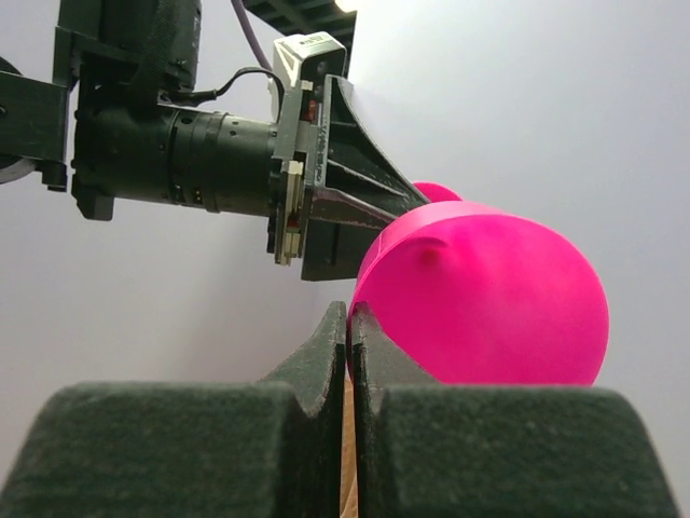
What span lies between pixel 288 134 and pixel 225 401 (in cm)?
20.6

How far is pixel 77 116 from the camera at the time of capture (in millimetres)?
221

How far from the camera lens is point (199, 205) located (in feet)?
0.812

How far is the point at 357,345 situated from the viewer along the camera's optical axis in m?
0.102

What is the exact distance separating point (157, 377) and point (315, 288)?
38.6 cm

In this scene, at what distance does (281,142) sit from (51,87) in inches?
4.25

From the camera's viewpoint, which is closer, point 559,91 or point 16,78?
point 16,78

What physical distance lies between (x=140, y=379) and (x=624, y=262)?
758mm

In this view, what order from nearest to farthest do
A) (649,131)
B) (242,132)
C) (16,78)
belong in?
1. (16,78)
2. (242,132)
3. (649,131)

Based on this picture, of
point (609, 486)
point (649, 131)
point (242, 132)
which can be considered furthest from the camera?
point (649, 131)

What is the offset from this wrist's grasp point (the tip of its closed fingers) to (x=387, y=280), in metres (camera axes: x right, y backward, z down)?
(0.016, -0.025, -0.010)

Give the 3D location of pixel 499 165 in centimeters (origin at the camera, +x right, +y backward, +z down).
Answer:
(26.5, -75.8, -17.8)

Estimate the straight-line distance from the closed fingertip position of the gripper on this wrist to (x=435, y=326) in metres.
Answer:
0.049

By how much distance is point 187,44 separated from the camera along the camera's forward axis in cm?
23.2

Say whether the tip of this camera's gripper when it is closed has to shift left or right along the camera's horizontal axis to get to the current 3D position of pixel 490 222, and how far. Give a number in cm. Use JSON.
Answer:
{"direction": "right", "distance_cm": 5.0}

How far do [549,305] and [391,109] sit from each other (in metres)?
0.838

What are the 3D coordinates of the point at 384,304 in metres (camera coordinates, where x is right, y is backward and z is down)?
(0.013, -0.175, 0.017)

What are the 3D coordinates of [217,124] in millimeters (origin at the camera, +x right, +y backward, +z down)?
(-75, -234, -78)

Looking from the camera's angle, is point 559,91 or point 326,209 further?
point 559,91

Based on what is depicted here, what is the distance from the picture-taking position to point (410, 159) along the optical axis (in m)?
0.876

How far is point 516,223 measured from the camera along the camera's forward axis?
142 millimetres

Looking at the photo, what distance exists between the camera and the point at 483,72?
0.791m

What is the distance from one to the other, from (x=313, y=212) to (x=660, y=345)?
61.7cm

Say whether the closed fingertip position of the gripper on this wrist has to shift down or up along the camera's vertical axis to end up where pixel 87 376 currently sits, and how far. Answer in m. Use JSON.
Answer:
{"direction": "down", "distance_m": 0.139}

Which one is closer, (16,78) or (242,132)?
(16,78)

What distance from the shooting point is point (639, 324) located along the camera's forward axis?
24.23 inches

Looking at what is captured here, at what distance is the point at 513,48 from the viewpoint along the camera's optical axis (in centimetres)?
75.8
